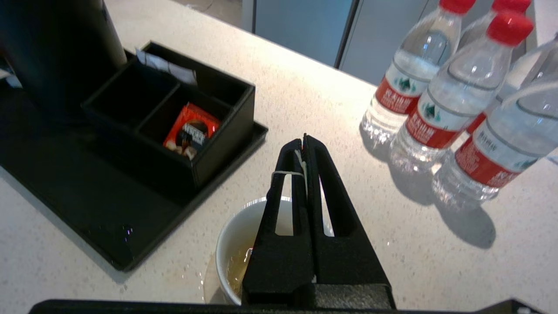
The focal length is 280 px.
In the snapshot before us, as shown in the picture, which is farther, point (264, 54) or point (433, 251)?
point (264, 54)

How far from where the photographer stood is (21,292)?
24.9 centimetres

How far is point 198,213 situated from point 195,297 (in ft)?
0.292

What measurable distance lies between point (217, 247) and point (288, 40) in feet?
5.408

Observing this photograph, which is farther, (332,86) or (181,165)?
(332,86)

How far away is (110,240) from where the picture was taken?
28.7 cm

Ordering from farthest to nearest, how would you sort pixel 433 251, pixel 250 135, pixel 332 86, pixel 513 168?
pixel 332 86
pixel 250 135
pixel 433 251
pixel 513 168

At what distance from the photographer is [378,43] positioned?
4.715 feet

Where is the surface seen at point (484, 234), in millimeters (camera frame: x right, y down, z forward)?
(252, 94, 341)

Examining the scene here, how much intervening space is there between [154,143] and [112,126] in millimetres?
59

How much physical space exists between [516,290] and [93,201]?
1.568 ft

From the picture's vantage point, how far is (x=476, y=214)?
358mm

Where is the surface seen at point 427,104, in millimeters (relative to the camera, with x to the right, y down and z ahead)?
(168, -61, 317)

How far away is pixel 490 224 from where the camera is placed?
351mm

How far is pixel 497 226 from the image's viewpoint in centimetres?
35.0

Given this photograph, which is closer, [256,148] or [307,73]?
[256,148]

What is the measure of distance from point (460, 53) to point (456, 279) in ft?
0.786

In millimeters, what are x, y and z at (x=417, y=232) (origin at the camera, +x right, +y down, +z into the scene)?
(164, 89, 333)

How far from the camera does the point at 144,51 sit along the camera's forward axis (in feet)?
1.188

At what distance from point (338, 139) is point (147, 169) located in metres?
0.264

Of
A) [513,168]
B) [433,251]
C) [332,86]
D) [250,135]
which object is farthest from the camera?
[332,86]

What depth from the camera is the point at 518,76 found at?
28.4 cm

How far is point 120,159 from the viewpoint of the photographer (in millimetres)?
354
